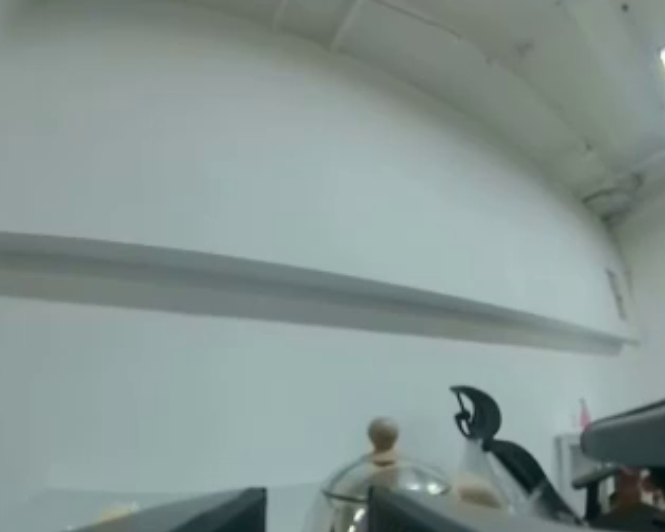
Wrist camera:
Prompt: How far does the spot at pixel (x=555, y=448) lie from the point of view of this shot? [millimeters] A rough figure will do. Answer in JSON.
Response: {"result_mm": 1372}

Prompt: How far does the spot at pixel (x=176, y=85) lie from the point of view of this shot? [millimeters] A rough figure will do. Answer in JSON.
Response: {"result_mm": 1041}

Prompt: How far does the spot at pixel (x=596, y=410) lie from the point of view of this shot? [millimeters] A rough figure will do. Answer in JSON.
Response: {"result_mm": 1724}

Prompt: How far does the spot at pixel (x=100, y=414) lie from the point of view of this shot? [millimeters] A rough figure will do. Answer in JSON.
Response: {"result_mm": 632}

